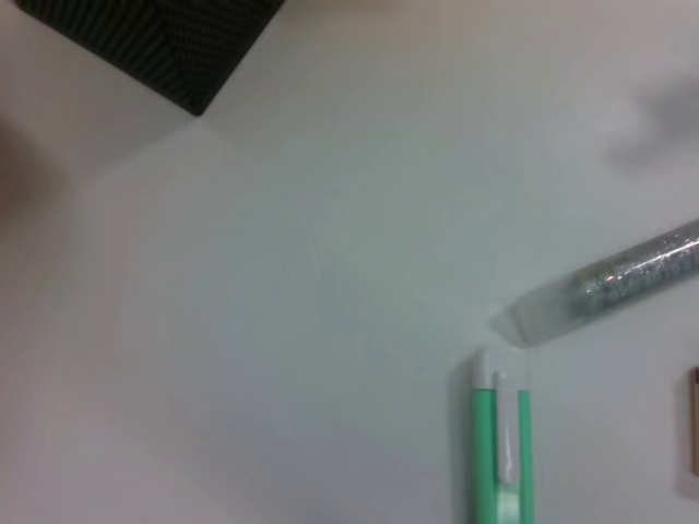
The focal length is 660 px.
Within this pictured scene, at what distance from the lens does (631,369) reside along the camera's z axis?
0.205 m

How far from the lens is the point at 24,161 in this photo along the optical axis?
0.687ft

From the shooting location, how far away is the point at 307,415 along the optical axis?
196mm

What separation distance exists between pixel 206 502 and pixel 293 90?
0.131m

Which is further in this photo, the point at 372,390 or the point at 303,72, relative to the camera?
the point at 303,72

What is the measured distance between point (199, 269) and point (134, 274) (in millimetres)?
19

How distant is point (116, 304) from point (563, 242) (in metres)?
0.140

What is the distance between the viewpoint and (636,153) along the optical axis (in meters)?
0.222

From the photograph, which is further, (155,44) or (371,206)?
(371,206)

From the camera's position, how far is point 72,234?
205 mm

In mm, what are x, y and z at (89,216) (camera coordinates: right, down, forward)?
(-78, -15, 206)

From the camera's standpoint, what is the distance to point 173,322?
200 mm

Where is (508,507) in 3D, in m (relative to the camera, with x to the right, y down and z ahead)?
(0.045, 0.066, 0.183)

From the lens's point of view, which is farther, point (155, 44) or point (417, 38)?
point (417, 38)

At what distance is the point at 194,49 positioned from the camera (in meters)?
0.186

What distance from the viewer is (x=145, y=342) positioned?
198mm

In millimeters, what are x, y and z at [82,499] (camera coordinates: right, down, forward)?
(-72, 66, 187)

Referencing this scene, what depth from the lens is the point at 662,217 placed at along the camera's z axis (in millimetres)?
217

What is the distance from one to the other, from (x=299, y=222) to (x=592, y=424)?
0.108 metres

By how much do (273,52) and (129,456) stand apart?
0.135 metres
